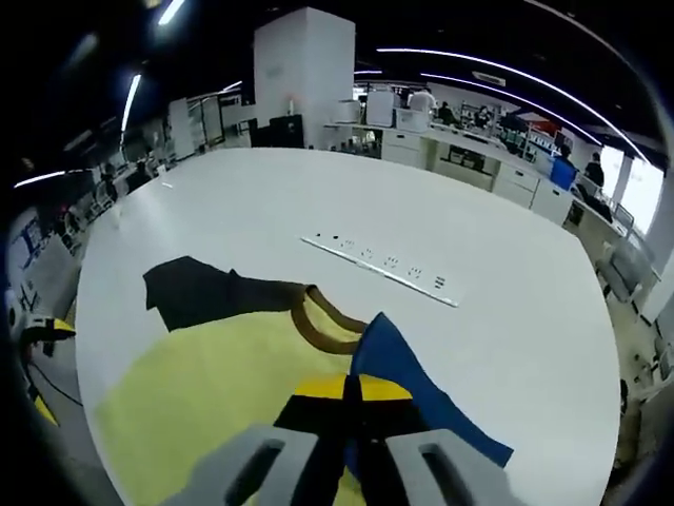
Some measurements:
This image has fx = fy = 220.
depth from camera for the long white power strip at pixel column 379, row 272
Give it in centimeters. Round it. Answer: approximately 34 centimeters
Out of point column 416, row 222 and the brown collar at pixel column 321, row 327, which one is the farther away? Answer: point column 416, row 222
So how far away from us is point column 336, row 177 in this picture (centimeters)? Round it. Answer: approximately 66 centimeters
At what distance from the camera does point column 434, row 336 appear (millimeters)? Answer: approximately 259 millimeters
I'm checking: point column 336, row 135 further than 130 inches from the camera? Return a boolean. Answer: false
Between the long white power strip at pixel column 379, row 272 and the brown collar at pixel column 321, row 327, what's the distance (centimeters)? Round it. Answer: approximately 13 centimeters
